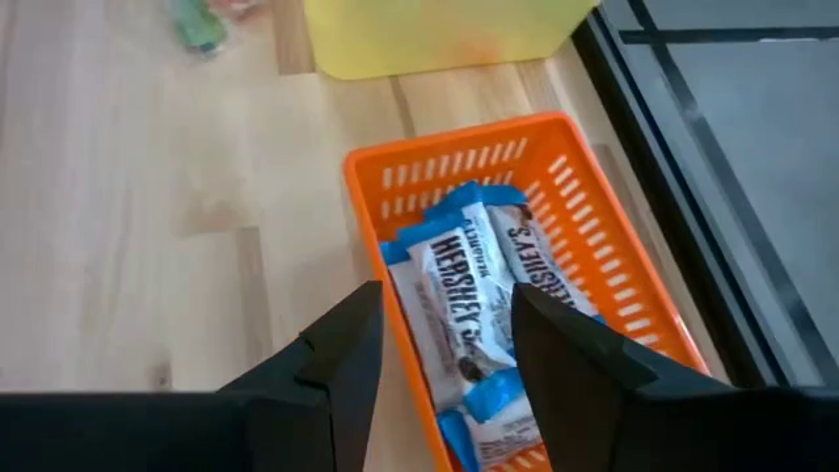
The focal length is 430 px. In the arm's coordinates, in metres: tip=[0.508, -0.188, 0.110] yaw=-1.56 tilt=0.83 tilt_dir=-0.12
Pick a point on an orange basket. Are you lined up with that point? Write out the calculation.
Orange basket: at (597, 236)
Going straight down, the gripper lands at: (418, 361)
Gap right in the picture: about 0.083 m
Gap up in the picture: about 0.056 m
Picture right, in the arm's axes = (cos(yaw), sin(yaw)) = (cos(-1.56), sin(-1.56)) = (0.011, -1.000)
Picture up, in the arm's axes = (-sin(yaw), cos(yaw)) = (1.000, 0.011)
Move = gap right * picture right + gap up * picture up = 0.083 * (0.011, -1.000) + 0.056 * (1.000, 0.011) = (0.057, -0.082) m
Target = tip + move = (0.508, -0.188) + (0.057, -0.082) = (0.565, -0.270) m
Distance to move = sqrt(0.057^2 + (-0.082)^2) = 0.100 m
Lined up (within 0.02 m)? 0.100 >= 0.02, so no
